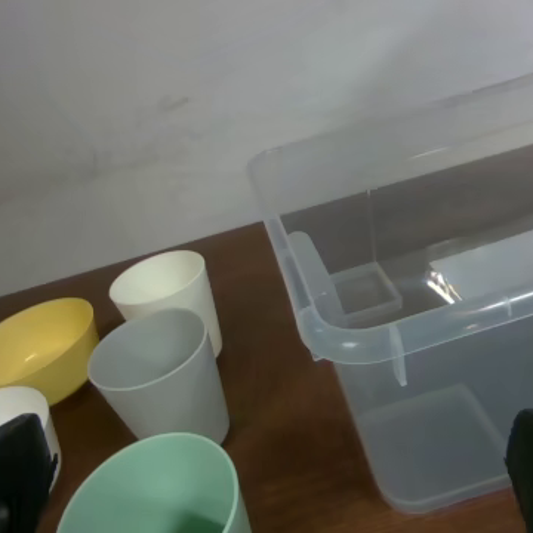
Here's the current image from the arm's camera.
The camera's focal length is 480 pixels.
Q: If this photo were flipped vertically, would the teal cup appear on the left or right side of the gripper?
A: left
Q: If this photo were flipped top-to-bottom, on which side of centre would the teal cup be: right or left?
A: left
